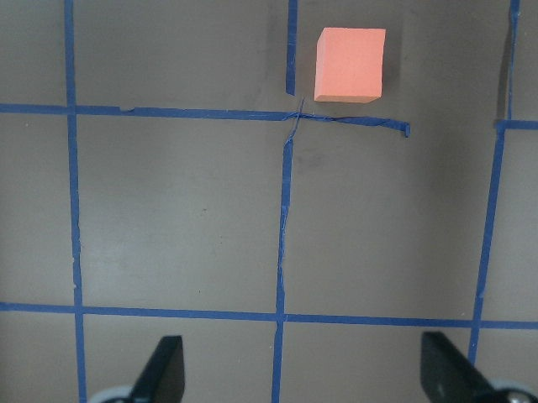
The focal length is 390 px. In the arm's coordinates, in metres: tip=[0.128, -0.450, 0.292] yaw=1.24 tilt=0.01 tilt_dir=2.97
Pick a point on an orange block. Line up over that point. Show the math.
Orange block: pixel (350, 52)
Where the gripper would land: (283, 229)
Error right in the image: about 0.064 m
Error up in the image: about 0.179 m
Image right, in the arm's axes = (cos(yaw), sin(yaw)) = (cos(1.24), sin(1.24)) = (0.325, 0.946)
Image up, in the arm's axes = (-sin(yaw), cos(yaw)) = (-0.946, 0.325)
Move = error right * image right + error up * image up = 0.064 * (0.325, 0.946) + 0.179 * (-0.946, 0.325) = (-0.149, 0.119) m
Target = tip + move = (0.128, -0.450) + (-0.149, 0.119) = (-0.021, -0.331) m
Distance to move = sqrt((-0.149)^2 + 0.119^2) = 0.191 m
Lined up to begin with (within 0.02 m)? 0.191 >= 0.02, so no
